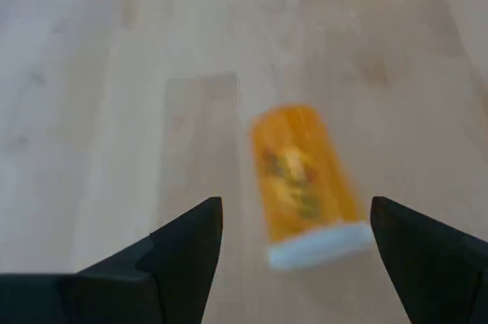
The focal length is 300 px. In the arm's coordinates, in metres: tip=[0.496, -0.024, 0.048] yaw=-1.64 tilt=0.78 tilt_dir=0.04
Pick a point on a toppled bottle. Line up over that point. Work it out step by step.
Toppled bottle: at (301, 183)
Where the gripper would land: (300, 220)
Error right in the picture: about 0.002 m
Error up in the picture: about 0.016 m
Picture right, in the arm's axes = (cos(yaw), sin(yaw)) = (cos(-1.64), sin(-1.64)) = (-0.069, -0.998)
Picture up, in the arm's axes = (-sin(yaw), cos(yaw)) = (0.998, -0.069)
Move = error right * picture right + error up * picture up = 0.002 * (-0.069, -0.998) + 0.016 * (0.998, -0.069) = (0.016, -0.003) m
Target = tip + move = (0.496, -0.024) + (0.016, -0.003) = (0.512, -0.027) m
Length of the move = sqrt(0.016^2 + (-0.003)^2) = 0.016 m
Lined up to begin with (within 0.02 m)? 0.016 < 0.02, so yes
